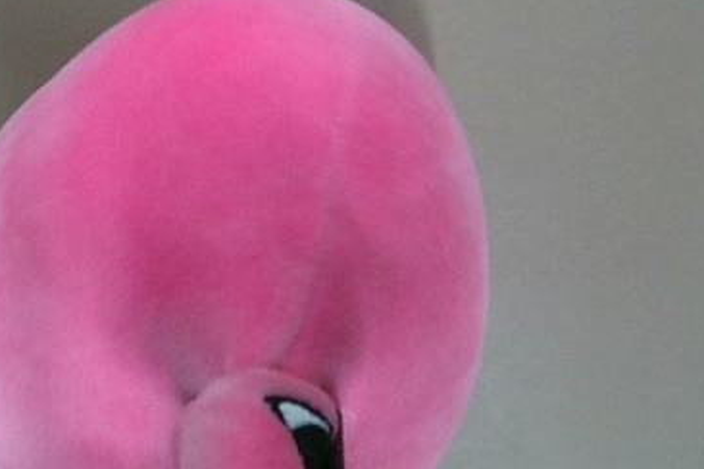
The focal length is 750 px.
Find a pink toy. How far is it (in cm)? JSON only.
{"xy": [226, 218], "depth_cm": 16.8}
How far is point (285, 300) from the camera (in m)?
0.16
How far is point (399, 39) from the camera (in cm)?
22.4
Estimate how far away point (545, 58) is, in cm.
23.9
